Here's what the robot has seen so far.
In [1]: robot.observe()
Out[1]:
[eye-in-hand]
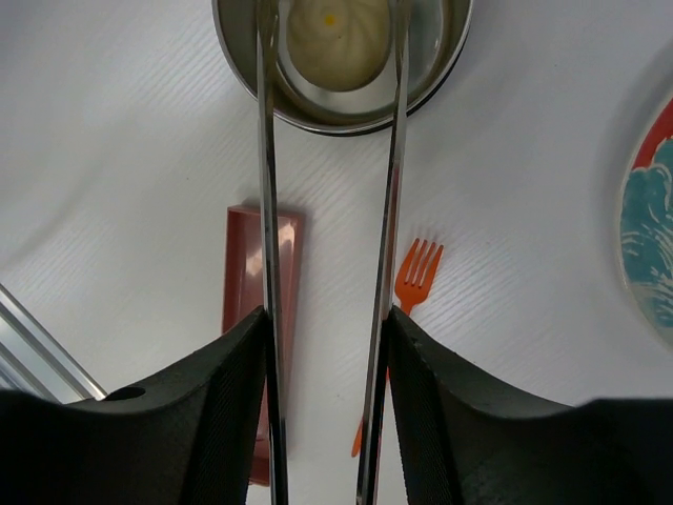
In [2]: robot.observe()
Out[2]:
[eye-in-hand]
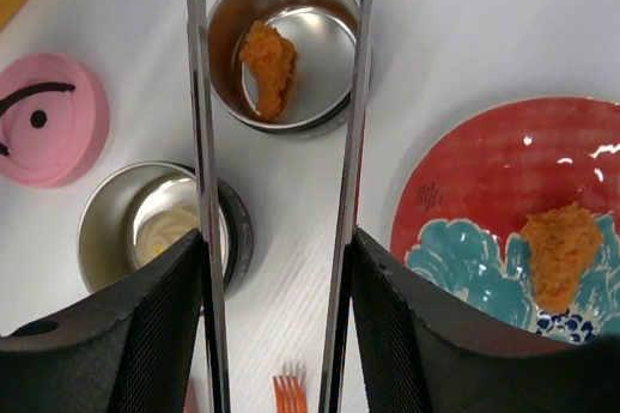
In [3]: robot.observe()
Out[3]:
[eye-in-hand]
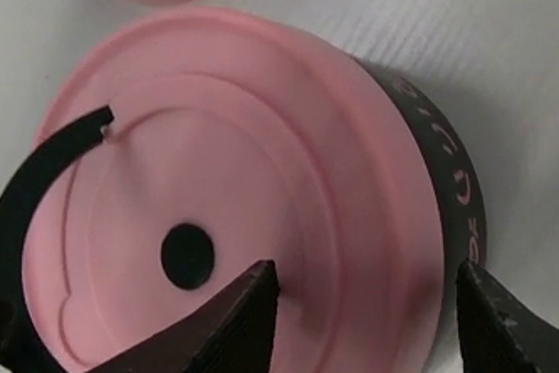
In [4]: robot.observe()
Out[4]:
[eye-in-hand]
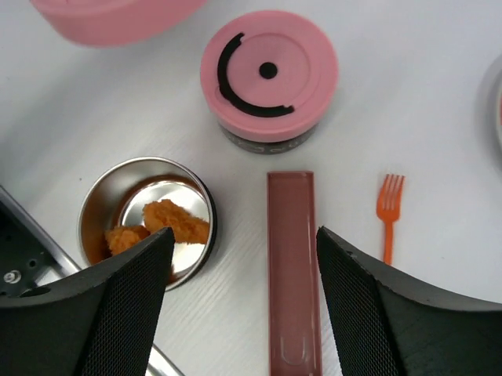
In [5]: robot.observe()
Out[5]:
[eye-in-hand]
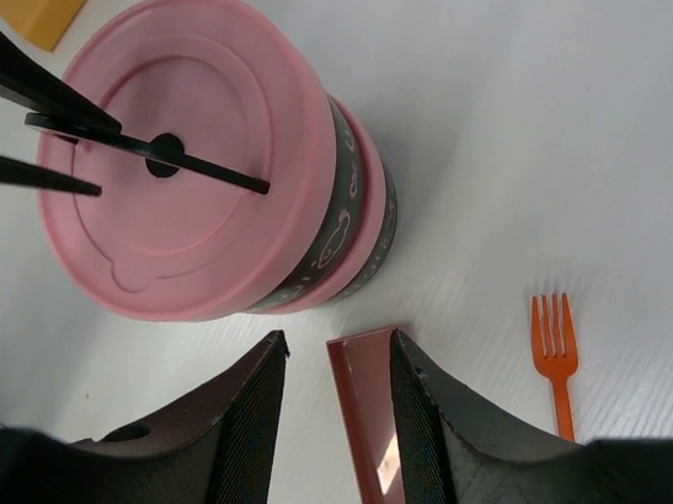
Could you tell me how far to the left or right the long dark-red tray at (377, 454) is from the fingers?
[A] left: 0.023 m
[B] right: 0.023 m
[B]
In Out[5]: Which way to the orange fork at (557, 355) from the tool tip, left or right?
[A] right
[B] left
[A]
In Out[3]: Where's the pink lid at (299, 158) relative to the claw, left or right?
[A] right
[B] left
[B]
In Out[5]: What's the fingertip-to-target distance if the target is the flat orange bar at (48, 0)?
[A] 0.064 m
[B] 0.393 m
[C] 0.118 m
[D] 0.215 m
[B]
